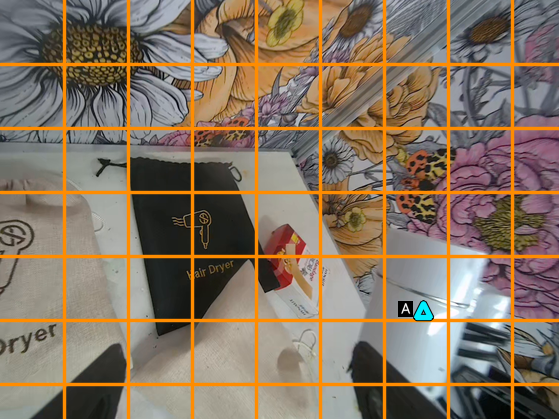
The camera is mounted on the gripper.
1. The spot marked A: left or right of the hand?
I'd say right.
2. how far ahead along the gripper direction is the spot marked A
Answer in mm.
73 millimetres along the approach axis.
